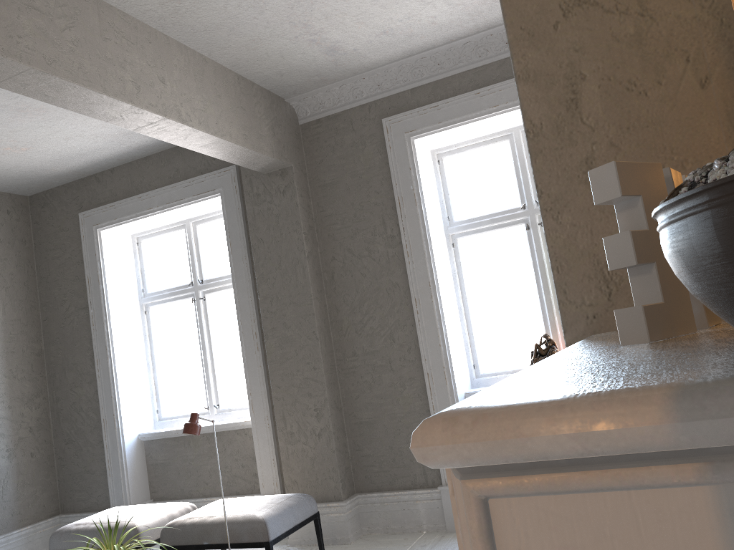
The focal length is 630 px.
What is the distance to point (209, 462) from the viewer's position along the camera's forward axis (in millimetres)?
5463

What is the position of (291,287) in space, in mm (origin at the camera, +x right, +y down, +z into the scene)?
(-768, 94, 4734)

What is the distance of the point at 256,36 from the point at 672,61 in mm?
3476

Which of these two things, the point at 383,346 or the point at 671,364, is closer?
the point at 671,364

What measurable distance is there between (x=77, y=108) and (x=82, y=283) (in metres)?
3.00

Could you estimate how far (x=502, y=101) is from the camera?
14.3ft

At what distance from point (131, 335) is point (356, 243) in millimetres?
2532

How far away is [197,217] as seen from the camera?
5.81 meters

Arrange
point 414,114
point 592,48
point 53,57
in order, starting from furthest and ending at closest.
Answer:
point 414,114 → point 53,57 → point 592,48

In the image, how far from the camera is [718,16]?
0.81m

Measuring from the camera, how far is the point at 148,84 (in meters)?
3.46

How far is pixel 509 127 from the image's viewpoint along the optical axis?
4.70m

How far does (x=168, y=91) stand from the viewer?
3.61 m

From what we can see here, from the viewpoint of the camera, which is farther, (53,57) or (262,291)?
(262,291)

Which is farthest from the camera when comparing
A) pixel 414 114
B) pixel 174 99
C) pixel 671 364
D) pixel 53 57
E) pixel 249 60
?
pixel 414 114

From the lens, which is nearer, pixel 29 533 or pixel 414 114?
pixel 414 114

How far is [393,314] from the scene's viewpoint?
15.2 ft

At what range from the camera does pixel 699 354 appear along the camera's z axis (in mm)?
313

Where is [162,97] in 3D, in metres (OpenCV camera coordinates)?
(-1.30, -1.00, 3.55)

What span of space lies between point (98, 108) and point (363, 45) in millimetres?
1743

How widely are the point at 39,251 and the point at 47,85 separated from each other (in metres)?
3.61

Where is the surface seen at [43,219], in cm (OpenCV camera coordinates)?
(-335, -53, 605)

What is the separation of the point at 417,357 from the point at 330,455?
37.1 inches
